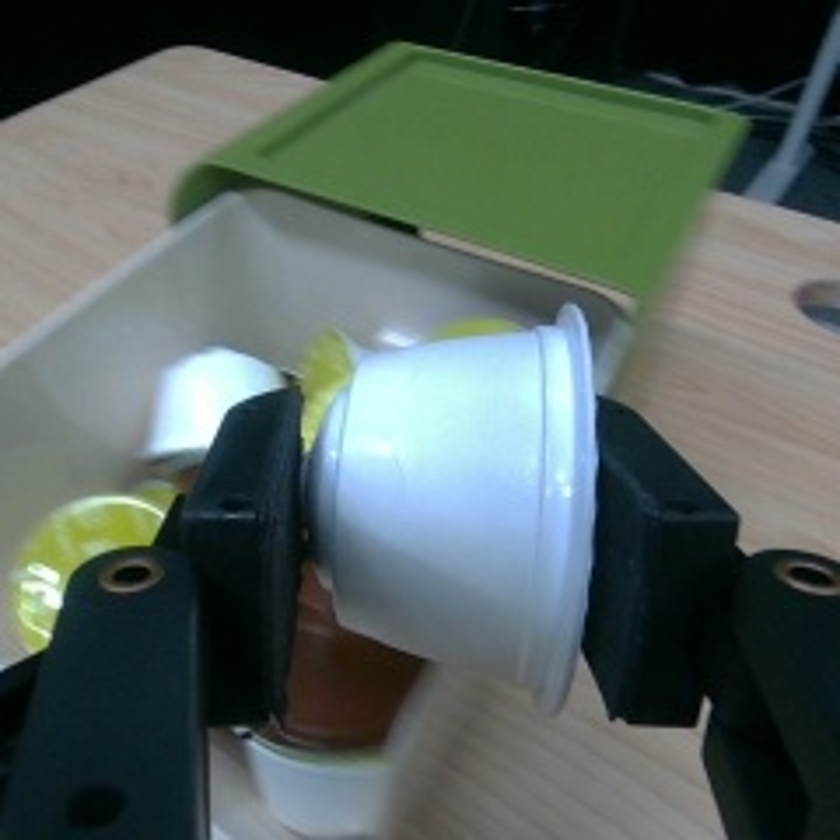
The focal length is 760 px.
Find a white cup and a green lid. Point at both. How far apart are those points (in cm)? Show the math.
White cup: pixel (460, 502), depth ≈ 8.5 cm
Green lid: pixel (484, 148), depth ≈ 24.3 cm
Difference in the image plane ≈ 10.2 cm
Depth difference = 24.3 - 8.5 = 15.8 cm
Straight-line distance = √(difference in the image plane² + depth difference²) = √(10.2² + 15.8²) = 18.8 cm
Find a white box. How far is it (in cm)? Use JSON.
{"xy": [1, 411], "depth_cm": 20.0}
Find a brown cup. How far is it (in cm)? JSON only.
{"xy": [344, 684], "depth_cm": 16.8}
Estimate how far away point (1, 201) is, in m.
0.470
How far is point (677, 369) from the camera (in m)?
0.353
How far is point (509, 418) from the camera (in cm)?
8.8
